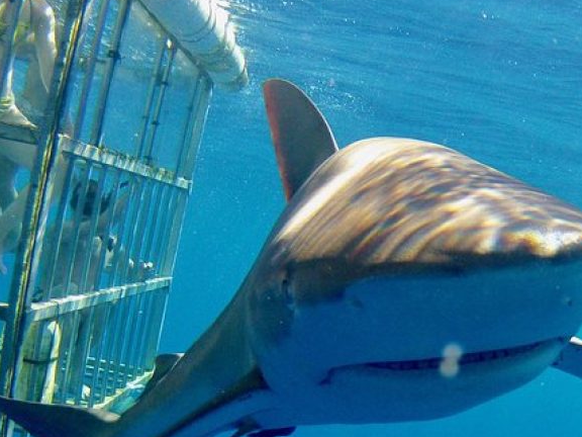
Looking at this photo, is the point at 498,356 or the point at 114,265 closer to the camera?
the point at 498,356

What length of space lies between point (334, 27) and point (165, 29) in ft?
29.2

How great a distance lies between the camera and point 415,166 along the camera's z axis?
276 centimetres

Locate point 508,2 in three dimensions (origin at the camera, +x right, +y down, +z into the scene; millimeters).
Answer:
(3721, -3686, 11875)

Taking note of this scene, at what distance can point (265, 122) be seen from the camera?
2423 centimetres

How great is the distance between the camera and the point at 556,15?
11.9m

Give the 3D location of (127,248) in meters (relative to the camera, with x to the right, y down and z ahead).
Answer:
(-1.40, 0.25, 6.00)

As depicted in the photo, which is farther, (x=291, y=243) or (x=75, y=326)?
(x=75, y=326)

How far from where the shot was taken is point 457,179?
8.08 feet

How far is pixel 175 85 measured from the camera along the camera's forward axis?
8.42 meters

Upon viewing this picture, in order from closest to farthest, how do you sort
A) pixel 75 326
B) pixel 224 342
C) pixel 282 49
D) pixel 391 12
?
pixel 224 342, pixel 75 326, pixel 391 12, pixel 282 49

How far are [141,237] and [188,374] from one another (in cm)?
319

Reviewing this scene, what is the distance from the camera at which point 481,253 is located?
173cm

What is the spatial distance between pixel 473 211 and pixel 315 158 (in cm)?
202

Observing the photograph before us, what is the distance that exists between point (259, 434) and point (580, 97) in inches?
554

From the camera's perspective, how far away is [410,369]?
2.17 metres

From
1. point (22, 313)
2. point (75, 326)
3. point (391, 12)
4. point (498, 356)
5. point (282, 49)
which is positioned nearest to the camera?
point (498, 356)

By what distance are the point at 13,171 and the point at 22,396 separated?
3.08 m

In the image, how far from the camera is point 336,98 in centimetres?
2015

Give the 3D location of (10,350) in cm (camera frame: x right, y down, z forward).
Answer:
(-160, 75, 401)

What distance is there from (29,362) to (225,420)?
216 cm

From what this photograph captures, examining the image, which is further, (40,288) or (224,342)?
(40,288)

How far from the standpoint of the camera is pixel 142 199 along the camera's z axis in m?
6.01
